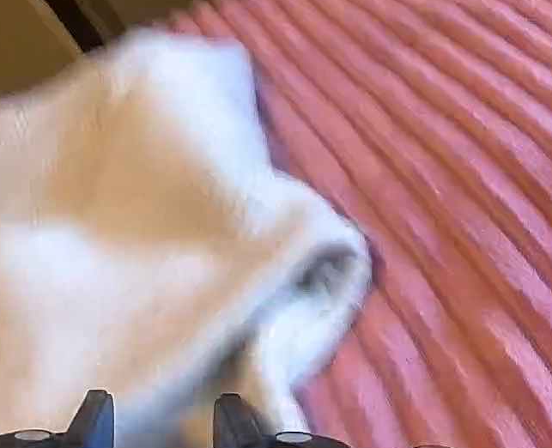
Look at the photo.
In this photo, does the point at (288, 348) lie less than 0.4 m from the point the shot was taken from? Yep.
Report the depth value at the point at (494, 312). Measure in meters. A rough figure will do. 0.16 m.
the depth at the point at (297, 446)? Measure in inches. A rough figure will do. 4 in.
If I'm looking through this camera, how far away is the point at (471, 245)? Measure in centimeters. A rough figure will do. 17 cm.
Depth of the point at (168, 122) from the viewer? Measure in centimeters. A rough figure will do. 23 cm.
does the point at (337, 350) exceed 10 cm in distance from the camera Yep.
